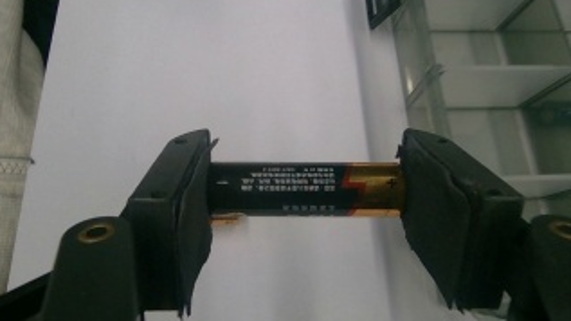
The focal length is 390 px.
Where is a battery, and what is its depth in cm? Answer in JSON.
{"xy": [299, 188], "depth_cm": 8.7}
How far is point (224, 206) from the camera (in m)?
0.09
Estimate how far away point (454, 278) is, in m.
0.07
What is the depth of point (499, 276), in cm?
6.5
